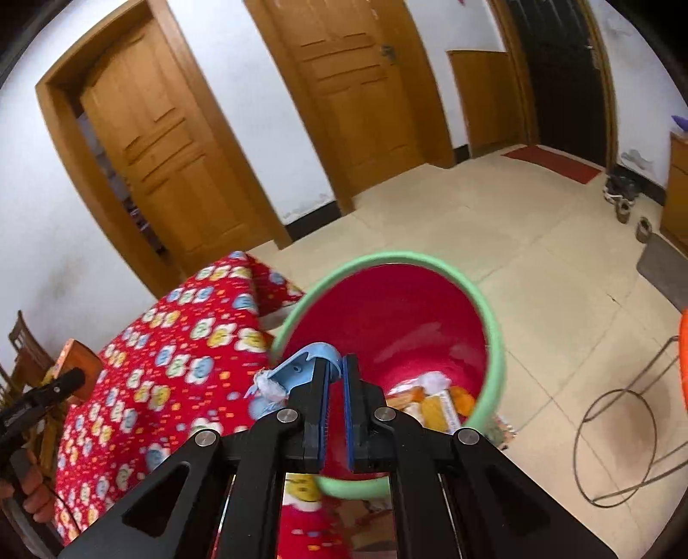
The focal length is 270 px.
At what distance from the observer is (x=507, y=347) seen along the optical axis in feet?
2.199

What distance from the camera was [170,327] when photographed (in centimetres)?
34.6

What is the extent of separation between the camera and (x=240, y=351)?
0.250 metres

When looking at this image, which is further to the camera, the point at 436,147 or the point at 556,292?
the point at 436,147

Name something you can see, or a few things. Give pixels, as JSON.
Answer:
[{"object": "wire stand", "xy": [624, 439]}]

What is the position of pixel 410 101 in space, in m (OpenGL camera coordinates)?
(0.525, 1.404, -1.507)

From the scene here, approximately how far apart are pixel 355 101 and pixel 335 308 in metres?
1.691

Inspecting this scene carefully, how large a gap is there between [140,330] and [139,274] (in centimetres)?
129.8

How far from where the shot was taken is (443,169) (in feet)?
5.505

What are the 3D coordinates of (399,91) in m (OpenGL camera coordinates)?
(0.436, 1.448, -1.452)

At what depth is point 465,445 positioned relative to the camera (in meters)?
0.061

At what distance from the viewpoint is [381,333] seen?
0.368 metres

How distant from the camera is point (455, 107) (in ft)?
4.585

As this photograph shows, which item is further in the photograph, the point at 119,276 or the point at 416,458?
the point at 119,276

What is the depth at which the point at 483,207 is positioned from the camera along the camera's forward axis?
1.200 meters

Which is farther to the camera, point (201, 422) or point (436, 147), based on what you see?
point (436, 147)

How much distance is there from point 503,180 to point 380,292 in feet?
5.234

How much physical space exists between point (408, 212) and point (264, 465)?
4.900 ft
